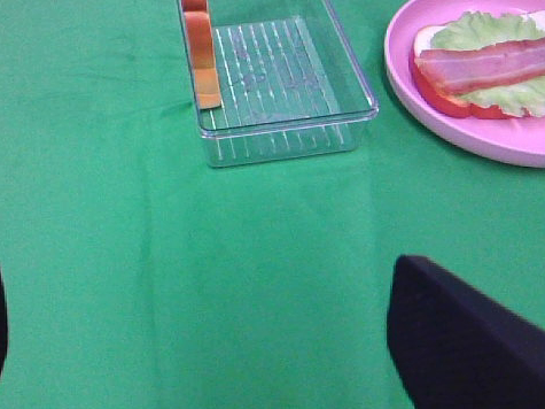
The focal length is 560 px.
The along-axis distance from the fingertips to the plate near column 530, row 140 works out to thirty-one centimetres.
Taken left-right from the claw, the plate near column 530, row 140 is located twenty-six centimetres right.
